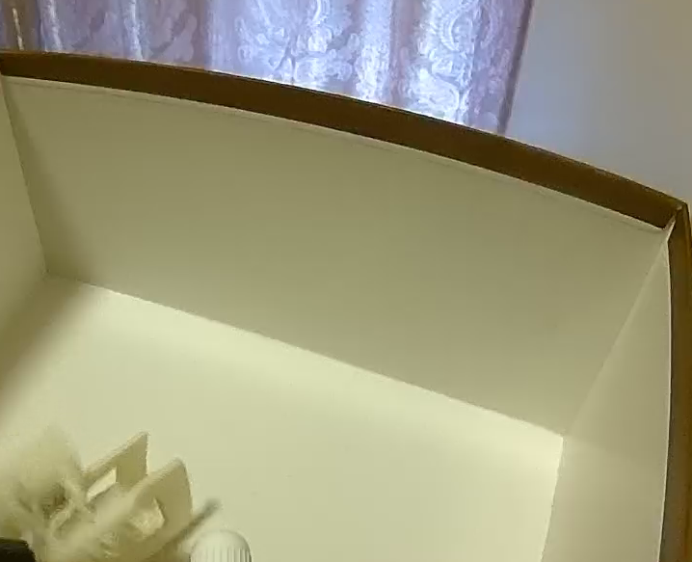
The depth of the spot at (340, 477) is 10.0 inches.
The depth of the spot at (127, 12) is 47.3 inches.
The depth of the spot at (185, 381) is 11.1 inches.
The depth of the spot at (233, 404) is 10.8 inches.
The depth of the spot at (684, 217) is 7.8 inches.
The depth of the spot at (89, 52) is 49.5 inches.
